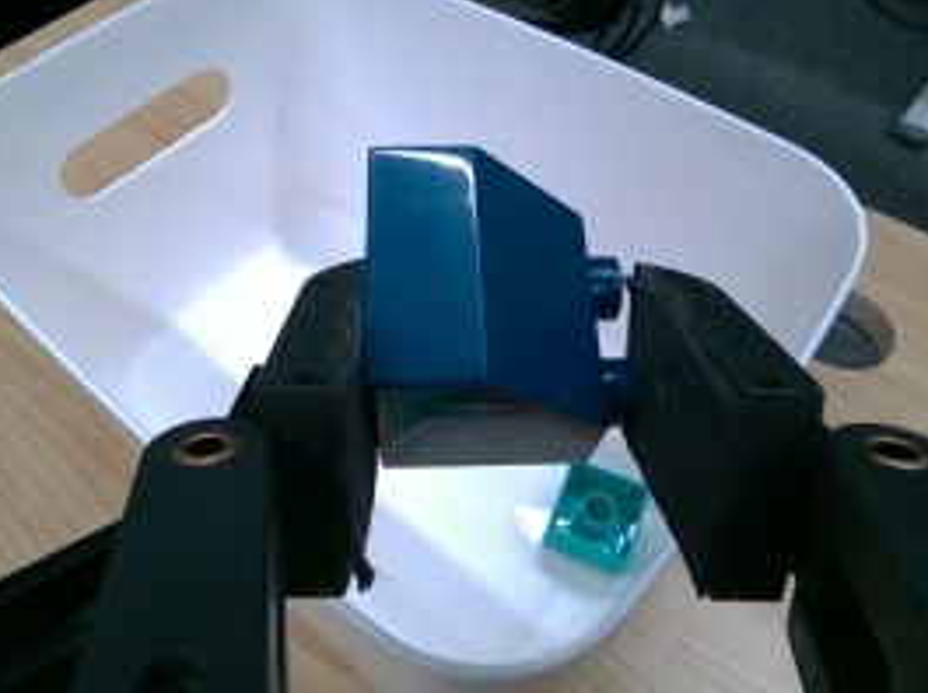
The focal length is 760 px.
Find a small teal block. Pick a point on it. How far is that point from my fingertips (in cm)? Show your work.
Where the fingertips would meet: at (502, 359), depth ≈ 11.2 cm
Small teal block: at (590, 533), depth ≈ 28.6 cm
Ahead = object depth − fingertip depth = 28.6 − 11.2 = 17.4 cm
Right of the fingertips ≈ 4.7 cm
Down from the fingertips ≈ 7.9 cm
Straight-line distance = √(ahead² + right² + down²) = √(17.4² + 4.7² + 7.9²) = 19.7 cm
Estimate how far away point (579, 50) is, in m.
0.255
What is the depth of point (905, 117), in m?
1.373
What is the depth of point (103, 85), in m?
0.289
